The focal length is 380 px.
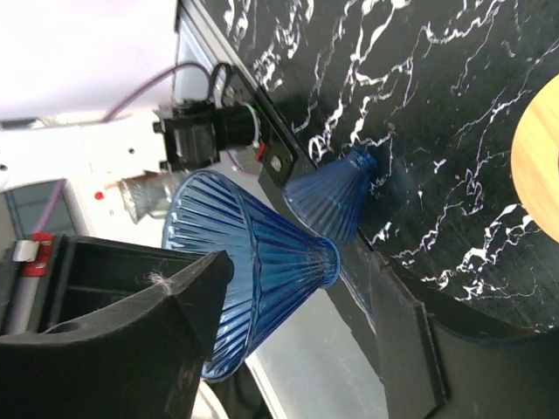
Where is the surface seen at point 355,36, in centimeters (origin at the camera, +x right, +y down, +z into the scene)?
(7.4, -16.7, 36.0)

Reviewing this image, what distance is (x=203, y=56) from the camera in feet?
2.176

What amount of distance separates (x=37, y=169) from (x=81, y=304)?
0.291 m

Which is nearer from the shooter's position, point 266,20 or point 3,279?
point 3,279

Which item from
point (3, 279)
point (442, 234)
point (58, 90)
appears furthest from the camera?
point (58, 90)

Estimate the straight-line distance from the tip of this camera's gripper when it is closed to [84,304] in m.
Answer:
0.111

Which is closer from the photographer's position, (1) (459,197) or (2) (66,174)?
(1) (459,197)

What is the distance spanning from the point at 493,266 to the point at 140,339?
0.299 metres

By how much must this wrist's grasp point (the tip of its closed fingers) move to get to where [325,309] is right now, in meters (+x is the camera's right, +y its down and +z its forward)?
(0.059, 0.122, 0.380)

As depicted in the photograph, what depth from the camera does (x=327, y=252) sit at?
208 millimetres

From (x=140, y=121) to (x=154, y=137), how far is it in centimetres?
2.2

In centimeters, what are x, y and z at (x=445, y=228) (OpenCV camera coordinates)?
(14.9, 1.7, 32.4)

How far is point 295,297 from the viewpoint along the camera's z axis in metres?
0.180

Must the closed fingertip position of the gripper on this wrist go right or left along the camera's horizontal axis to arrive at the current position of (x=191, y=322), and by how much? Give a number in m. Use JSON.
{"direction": "left", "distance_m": 0.029}

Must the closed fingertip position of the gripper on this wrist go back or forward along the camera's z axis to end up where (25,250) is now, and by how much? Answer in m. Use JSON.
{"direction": "forward", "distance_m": 0.025}

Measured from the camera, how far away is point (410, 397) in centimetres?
8.0

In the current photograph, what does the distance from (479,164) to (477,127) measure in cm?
2.9

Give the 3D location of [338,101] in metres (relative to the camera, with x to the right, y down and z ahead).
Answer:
(0.064, -0.116, 0.405)

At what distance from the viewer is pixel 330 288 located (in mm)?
506

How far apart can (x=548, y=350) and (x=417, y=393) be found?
0.143ft

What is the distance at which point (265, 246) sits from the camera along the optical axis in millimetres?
165

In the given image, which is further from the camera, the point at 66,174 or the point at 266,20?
the point at 266,20

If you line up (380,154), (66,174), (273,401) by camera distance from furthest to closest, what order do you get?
(273,401), (66,174), (380,154)

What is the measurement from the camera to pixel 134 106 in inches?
31.82

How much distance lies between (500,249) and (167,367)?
282 mm

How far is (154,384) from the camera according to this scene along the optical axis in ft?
0.259

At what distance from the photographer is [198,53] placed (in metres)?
0.678
